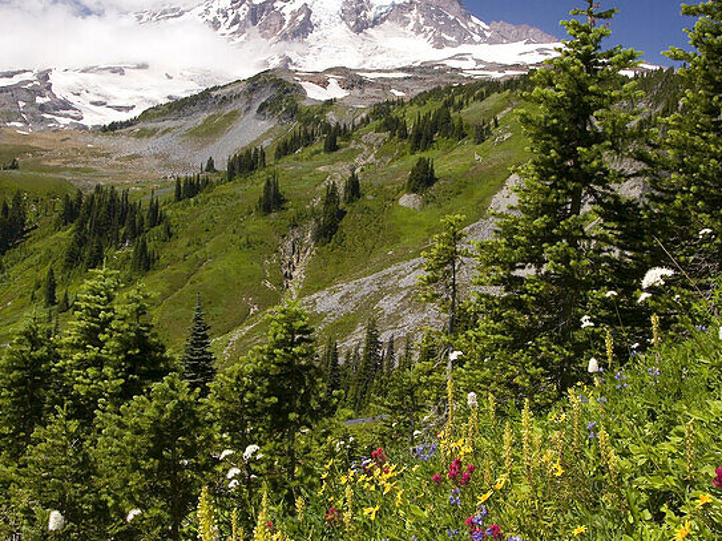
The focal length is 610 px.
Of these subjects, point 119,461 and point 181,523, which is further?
point 119,461

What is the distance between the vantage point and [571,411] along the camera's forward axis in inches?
302

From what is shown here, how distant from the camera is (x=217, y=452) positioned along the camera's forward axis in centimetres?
1427

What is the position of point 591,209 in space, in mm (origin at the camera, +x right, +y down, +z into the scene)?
(6716, -1840, 17671)

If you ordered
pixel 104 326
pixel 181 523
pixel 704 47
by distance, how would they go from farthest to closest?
pixel 104 326, pixel 704 47, pixel 181 523

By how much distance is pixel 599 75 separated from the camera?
1700 centimetres

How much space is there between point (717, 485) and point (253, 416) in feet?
55.1

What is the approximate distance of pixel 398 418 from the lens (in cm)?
3589

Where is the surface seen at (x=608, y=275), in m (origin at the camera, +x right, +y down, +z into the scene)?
(6.68, 0.09, 16.47)

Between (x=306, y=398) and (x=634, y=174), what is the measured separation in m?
11.6

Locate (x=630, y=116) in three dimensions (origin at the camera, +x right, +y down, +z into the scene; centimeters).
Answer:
(735, -424, 1630)

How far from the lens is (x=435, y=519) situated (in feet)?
19.0

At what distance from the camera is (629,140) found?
16.7m

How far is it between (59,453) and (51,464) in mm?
427

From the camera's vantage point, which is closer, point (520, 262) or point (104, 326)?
point (520, 262)

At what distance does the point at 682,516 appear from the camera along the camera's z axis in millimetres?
4280

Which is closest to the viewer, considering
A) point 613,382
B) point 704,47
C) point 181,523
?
point 613,382

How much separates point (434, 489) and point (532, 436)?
2.20 metres

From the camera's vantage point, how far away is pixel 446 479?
649 centimetres

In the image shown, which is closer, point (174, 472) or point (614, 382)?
point (614, 382)

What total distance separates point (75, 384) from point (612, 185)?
66.1ft

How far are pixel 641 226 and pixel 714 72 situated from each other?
186 inches

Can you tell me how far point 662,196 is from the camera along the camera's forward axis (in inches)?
689
